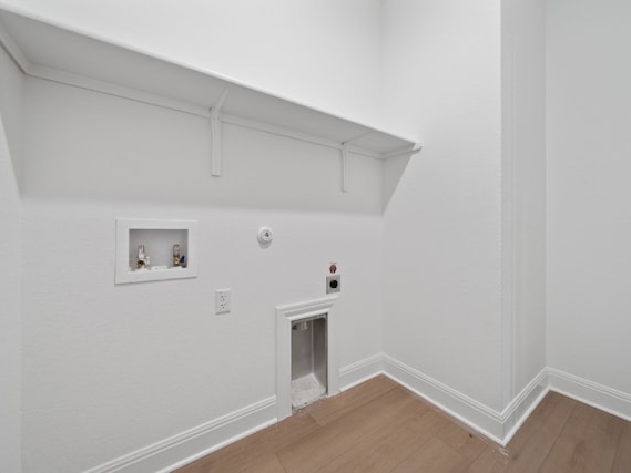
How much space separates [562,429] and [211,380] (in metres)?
2.10

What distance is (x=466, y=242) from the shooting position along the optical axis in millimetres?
1533

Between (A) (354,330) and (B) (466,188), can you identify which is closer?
(B) (466,188)

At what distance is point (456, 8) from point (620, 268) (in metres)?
2.02

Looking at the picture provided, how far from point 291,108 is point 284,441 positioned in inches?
74.6

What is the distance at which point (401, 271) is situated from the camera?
192cm

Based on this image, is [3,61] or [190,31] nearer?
[3,61]

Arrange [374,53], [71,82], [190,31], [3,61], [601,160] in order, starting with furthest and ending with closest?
1. [374,53]
2. [601,160]
3. [190,31]
4. [71,82]
5. [3,61]

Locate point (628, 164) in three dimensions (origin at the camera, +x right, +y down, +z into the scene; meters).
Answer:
(1.97, -0.46, 1.54)

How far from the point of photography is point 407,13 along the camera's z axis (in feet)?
6.31

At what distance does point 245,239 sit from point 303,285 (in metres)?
0.52

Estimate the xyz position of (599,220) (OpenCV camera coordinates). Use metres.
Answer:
(1.93, -0.11, 1.65)

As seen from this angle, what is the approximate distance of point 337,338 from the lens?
5.80 ft

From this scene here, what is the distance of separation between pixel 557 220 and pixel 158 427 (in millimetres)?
2887

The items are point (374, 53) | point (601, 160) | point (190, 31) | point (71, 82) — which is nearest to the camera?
point (71, 82)

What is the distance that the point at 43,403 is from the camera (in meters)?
0.94

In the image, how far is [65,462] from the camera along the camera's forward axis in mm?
978

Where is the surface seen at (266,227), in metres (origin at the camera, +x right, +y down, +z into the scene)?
(-0.31, -0.06, 1.48)

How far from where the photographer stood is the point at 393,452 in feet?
4.24

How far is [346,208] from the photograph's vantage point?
1859 millimetres

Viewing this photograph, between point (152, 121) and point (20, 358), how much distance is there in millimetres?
1145

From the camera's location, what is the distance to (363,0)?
2.03 metres

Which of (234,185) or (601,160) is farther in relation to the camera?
(601,160)
